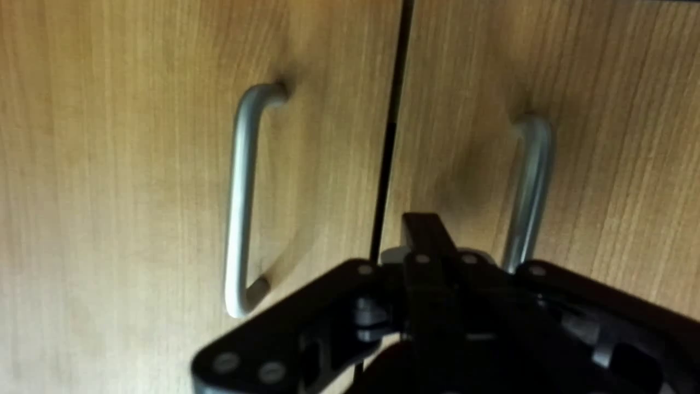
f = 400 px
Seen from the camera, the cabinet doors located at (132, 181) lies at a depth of 20.4 cm.
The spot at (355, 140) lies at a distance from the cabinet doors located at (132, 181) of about 11.7 cm.
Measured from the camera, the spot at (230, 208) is 16.1 cm away.
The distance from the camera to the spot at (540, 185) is 14.1 cm.
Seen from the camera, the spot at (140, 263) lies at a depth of 21.3 cm.
